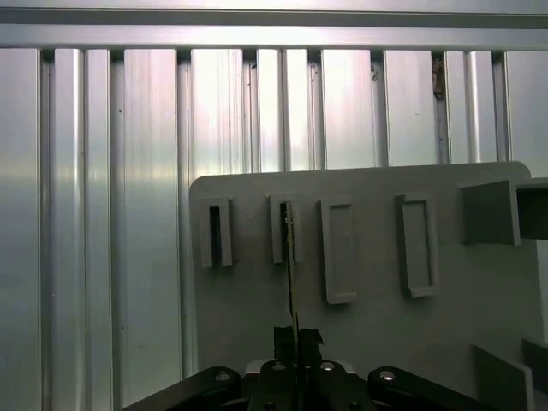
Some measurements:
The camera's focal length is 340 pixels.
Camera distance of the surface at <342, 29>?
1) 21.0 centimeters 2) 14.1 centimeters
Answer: 1
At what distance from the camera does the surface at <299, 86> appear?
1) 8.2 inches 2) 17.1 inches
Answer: 1
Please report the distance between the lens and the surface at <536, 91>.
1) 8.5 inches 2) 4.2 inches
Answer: 1
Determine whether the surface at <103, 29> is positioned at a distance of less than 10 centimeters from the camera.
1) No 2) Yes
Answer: 1
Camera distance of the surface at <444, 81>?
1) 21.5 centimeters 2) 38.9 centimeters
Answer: 1
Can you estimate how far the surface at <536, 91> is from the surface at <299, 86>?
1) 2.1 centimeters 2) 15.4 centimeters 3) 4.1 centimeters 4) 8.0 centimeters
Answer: 2
